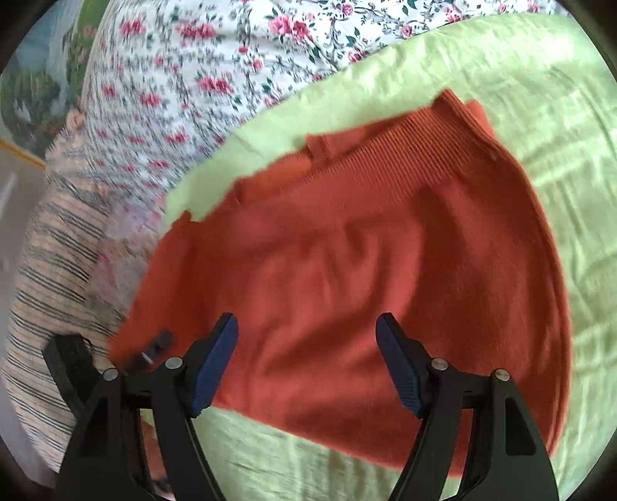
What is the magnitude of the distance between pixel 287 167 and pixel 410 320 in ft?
0.675

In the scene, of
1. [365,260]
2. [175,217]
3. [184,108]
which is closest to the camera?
[365,260]

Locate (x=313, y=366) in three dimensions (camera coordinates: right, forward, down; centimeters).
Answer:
(0.6, 18.7, 9.5)

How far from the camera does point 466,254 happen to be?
0.126 meters

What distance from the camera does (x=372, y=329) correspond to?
0.164 metres

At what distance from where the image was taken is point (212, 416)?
0.271 metres

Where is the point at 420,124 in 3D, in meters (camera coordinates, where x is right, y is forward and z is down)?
(0.089, 0.149, -0.101)

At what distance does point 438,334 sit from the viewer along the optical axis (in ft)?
0.428

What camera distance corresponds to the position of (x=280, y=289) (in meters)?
0.232

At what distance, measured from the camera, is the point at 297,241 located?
240 mm

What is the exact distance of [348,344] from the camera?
17.3 centimetres

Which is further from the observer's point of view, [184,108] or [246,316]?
[184,108]

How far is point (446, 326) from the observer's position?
0.129 m

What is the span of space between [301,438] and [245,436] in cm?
9.1

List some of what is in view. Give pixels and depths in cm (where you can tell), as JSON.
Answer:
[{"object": "floral quilt", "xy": [231, 58], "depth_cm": 22.9}, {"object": "green sheet", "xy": [558, 115]}, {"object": "rust-orange knit garment", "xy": [366, 262], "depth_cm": 18.1}]

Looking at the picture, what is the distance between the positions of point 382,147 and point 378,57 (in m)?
0.133

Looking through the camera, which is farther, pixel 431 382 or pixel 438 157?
pixel 438 157

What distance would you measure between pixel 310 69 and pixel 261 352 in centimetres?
35.1
